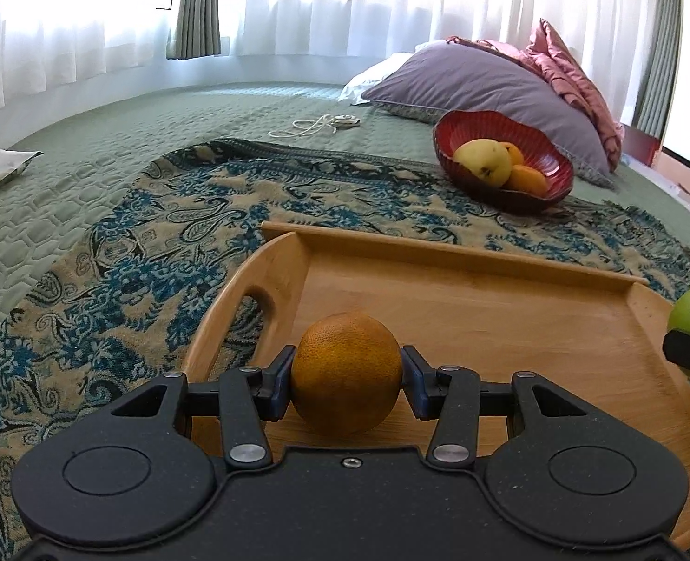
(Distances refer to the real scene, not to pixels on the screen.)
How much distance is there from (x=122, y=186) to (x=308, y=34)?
4.248 feet

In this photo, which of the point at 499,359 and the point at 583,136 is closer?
the point at 499,359

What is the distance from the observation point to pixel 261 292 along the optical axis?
19.7 cm

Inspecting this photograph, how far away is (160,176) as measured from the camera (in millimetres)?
383

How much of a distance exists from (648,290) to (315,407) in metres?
0.323

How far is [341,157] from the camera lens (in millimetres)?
461

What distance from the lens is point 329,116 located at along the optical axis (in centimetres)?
76.4

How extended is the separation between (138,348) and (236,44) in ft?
5.328

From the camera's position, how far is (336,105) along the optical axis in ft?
2.965

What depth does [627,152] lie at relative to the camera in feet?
4.034

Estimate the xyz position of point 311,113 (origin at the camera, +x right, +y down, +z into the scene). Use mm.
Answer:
(-82, -401, 768)

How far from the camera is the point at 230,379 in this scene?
9.7 cm

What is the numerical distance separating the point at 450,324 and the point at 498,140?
1.333 ft

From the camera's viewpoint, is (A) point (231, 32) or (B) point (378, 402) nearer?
(B) point (378, 402)

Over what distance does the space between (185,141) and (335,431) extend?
0.580 m

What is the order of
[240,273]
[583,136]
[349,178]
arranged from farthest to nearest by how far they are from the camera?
[583,136]
[349,178]
[240,273]

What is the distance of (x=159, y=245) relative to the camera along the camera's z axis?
264 mm

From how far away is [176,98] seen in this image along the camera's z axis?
3.387 ft

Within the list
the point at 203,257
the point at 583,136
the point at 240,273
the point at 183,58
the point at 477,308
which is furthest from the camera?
the point at 183,58

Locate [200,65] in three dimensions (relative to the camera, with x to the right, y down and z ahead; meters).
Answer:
(-0.711, -1.034, 1.344)

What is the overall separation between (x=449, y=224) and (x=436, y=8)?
4.368 feet

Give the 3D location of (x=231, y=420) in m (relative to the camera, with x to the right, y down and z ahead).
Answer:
(-0.027, 0.033, 0.074)

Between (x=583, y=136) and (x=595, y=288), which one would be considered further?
(x=583, y=136)
